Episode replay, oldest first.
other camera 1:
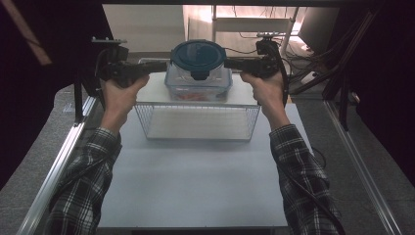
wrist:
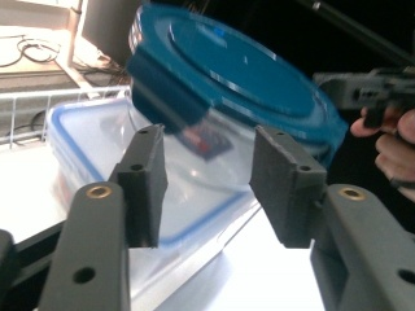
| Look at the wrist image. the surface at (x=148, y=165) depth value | 0.082 m. |
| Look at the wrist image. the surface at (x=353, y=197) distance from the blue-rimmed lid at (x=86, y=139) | 0.154 m. |
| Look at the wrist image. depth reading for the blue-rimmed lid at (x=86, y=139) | 0.175 m. |
